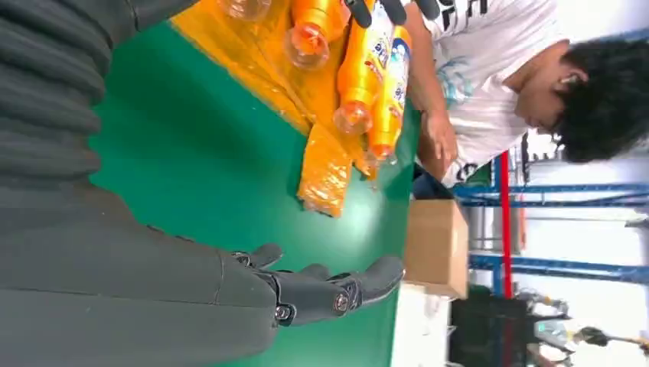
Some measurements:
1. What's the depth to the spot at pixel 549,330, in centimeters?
Its depth is about 318.8 centimeters.
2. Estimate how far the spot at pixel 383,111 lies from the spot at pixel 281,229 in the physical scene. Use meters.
Somewhere around 0.295 meters.
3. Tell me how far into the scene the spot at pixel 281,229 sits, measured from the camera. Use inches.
It's roughly 17.5 inches from the lens.
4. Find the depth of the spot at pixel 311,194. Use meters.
Around 0.490 meters.
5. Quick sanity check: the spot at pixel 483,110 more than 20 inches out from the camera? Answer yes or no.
Yes
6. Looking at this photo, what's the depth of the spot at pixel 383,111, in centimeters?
Its depth is about 59.5 centimeters.
